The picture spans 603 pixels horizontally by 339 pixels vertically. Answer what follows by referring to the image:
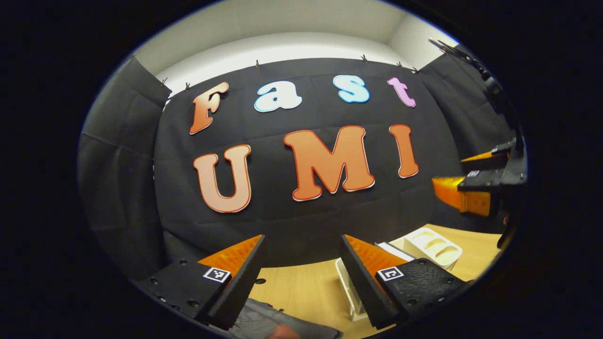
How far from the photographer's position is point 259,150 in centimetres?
53.0

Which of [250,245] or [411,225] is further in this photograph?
[411,225]

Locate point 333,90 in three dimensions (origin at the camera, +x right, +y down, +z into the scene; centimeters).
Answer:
(13.9, -39.7, 54.0)

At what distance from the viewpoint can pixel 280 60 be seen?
0.534 metres

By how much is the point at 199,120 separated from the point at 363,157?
0.724 meters

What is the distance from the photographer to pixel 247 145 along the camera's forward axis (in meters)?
0.524

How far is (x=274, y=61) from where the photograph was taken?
53.4 centimetres

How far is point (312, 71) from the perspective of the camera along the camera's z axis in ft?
1.775

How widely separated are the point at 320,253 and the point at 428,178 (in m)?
0.634

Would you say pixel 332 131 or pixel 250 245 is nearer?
pixel 250 245

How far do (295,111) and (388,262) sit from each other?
573mm

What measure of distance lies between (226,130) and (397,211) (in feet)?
2.766

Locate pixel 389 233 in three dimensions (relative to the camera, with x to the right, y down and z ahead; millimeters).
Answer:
(414, 326, 564)

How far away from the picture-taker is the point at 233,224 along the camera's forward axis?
1.756 ft

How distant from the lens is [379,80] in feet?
1.709

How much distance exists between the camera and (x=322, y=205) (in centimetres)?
54.4
